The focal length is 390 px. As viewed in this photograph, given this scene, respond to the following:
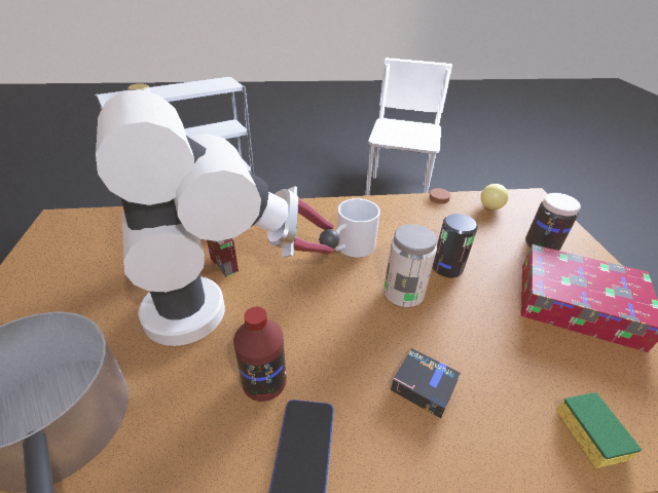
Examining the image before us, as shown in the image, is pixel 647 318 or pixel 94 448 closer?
pixel 94 448

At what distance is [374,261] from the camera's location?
85.2 cm

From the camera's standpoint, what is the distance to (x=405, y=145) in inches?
95.11

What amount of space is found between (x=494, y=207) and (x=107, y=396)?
2.973 ft

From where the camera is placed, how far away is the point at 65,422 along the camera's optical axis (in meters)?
0.461

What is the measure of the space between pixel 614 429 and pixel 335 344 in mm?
414

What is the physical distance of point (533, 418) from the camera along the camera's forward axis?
58.6 cm

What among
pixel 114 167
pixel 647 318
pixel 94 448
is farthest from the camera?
pixel 647 318

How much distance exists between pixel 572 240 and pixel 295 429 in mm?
776

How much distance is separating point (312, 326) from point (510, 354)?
0.346 m

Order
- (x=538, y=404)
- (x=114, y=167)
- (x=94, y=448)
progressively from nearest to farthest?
1. (x=114, y=167)
2. (x=94, y=448)
3. (x=538, y=404)

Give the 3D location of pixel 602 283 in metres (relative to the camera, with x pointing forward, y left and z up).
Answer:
(0.726, -0.507, -0.069)

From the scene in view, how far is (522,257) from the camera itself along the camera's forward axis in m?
0.876

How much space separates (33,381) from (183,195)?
40.3 cm

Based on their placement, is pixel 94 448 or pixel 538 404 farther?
pixel 538 404

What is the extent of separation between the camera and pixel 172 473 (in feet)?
1.684

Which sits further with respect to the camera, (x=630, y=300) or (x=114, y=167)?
(x=630, y=300)

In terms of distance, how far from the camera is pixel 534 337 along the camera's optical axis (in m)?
0.703

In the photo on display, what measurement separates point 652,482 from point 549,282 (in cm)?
32.0

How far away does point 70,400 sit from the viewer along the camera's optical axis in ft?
1.916

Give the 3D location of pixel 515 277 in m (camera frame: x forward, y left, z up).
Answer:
(0.824, -0.392, -0.066)

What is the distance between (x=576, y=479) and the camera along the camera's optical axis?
1.712ft

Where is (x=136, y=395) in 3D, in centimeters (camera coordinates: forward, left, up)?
(59.6, 29.3, -22.7)
